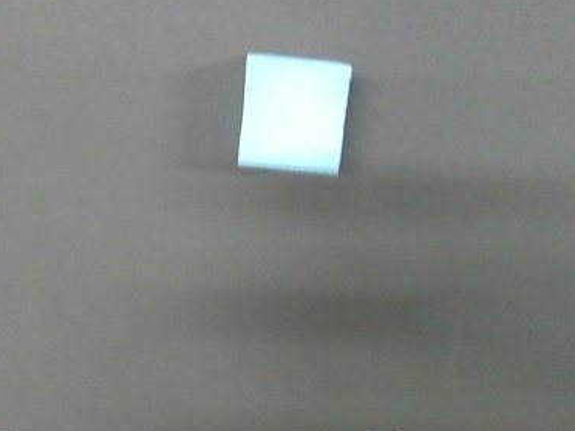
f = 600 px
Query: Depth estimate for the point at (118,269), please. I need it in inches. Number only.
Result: 16.8
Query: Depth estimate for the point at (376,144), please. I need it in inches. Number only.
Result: 16.2
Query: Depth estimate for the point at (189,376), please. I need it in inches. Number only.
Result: 17.9
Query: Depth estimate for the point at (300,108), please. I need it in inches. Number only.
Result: 13.4
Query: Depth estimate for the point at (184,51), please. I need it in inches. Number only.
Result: 15.3
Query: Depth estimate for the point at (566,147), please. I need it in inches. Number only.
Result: 16.5
